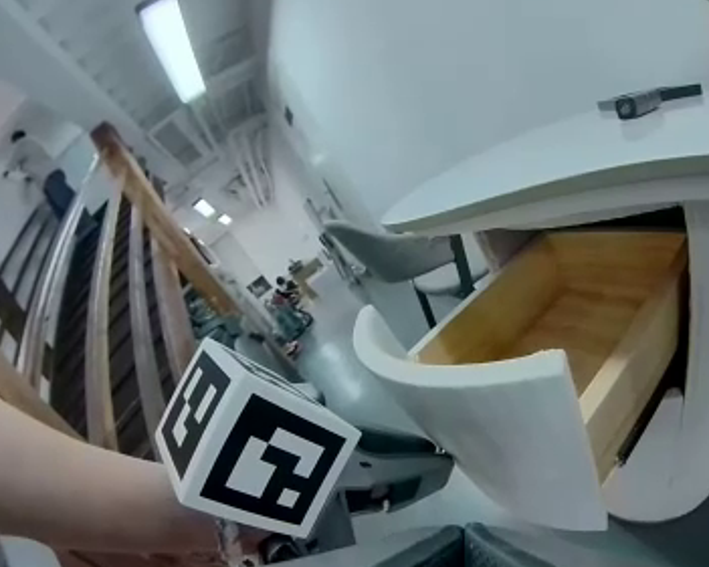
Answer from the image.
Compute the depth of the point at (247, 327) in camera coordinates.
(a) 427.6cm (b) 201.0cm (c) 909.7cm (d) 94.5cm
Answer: (b)
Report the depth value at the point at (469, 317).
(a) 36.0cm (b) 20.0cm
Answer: (a)
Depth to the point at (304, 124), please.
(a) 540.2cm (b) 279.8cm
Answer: (b)
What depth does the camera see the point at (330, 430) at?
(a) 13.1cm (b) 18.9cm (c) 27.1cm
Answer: (a)
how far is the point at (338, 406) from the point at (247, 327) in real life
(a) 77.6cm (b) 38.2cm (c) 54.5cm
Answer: (a)
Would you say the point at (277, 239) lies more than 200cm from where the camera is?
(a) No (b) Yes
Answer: (b)
